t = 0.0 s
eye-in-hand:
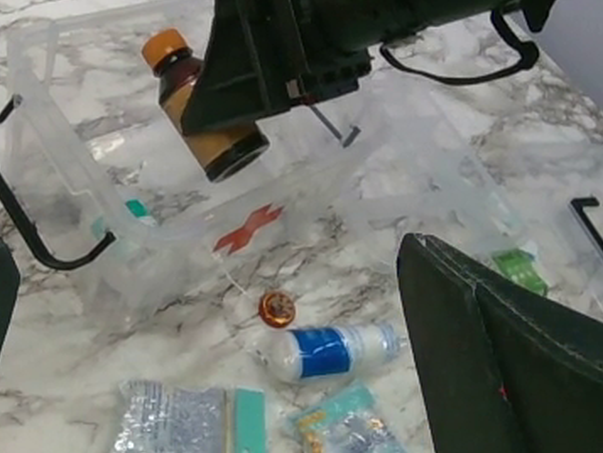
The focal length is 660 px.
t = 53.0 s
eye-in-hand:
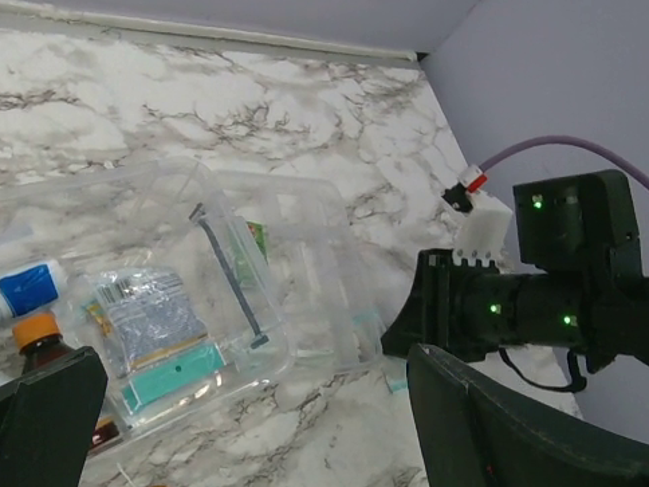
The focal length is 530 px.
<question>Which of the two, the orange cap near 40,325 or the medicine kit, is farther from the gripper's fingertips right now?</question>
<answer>the medicine kit</answer>
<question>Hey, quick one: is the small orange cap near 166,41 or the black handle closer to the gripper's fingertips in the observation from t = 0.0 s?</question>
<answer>the black handle</answer>
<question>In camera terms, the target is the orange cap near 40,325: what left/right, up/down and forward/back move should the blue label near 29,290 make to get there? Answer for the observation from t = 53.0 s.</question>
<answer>right: 0.5 in, down: 0.9 in and back: 0.3 in</answer>
